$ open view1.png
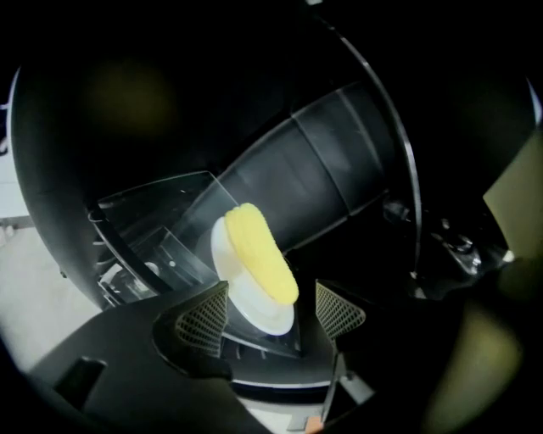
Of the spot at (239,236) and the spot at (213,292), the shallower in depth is the spot at (213,292).
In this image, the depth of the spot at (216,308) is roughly 3 in.
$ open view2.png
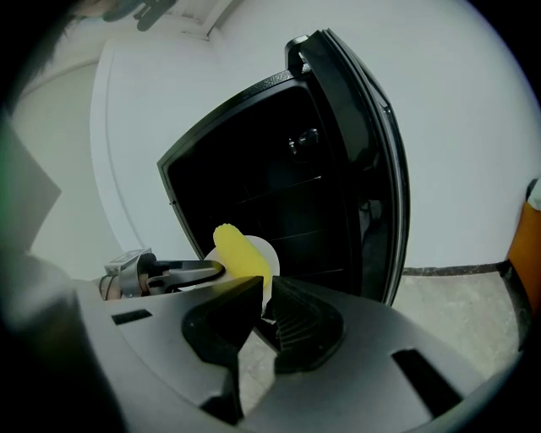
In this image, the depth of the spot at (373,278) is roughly 6 in.
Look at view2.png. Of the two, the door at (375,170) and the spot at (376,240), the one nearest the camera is the door at (375,170).
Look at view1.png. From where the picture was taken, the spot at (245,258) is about 6 in away.
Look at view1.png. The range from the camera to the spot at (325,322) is 3 in.
